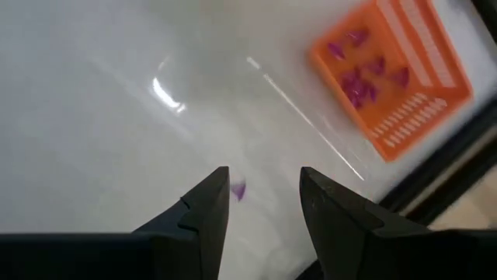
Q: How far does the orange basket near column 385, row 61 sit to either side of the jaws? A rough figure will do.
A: Centering the tool tip on the orange basket near column 385, row 61 calls for a sideways translation of 15cm right.
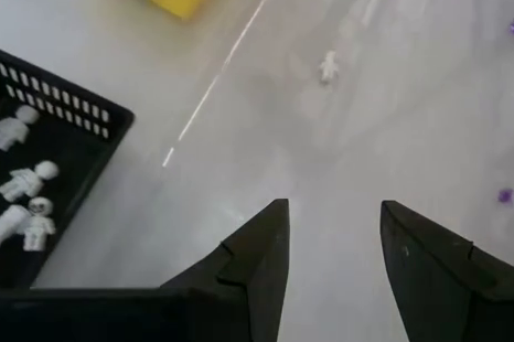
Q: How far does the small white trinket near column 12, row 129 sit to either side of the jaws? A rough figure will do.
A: Centering the tool tip on the small white trinket near column 12, row 129 calls for a sideways translation of 22cm left.
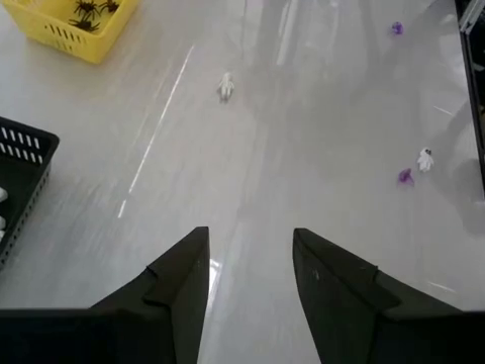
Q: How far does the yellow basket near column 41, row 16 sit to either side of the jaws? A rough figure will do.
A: Centering the tool tip on the yellow basket near column 41, row 16 calls for a sideways translation of 19cm left.
